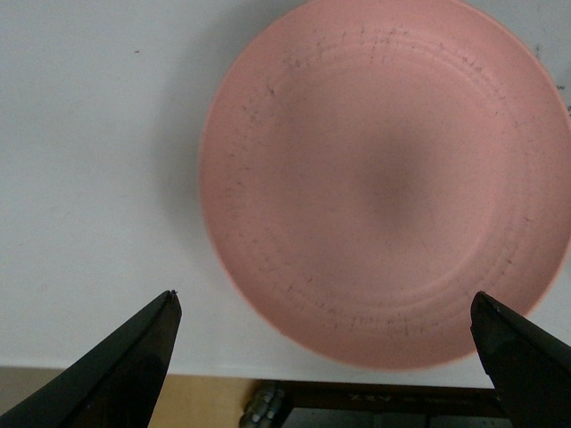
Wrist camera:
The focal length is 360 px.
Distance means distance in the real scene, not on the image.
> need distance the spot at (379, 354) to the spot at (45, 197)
22.0 centimeters
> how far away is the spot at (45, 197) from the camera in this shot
21.7 centimeters
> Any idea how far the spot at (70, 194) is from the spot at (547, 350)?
24.0 centimeters
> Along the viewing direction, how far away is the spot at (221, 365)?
21.2 centimeters
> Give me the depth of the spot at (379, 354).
20.1 centimeters
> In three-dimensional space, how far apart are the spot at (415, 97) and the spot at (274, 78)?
9.1 centimeters
